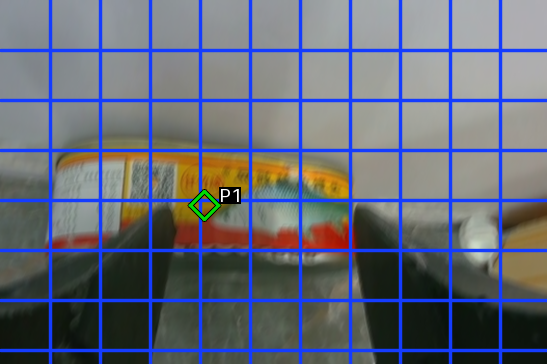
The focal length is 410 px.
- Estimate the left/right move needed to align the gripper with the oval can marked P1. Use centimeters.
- Roughly 2.3 cm left.
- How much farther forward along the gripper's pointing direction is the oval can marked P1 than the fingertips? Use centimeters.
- Approx. 1.0 cm.
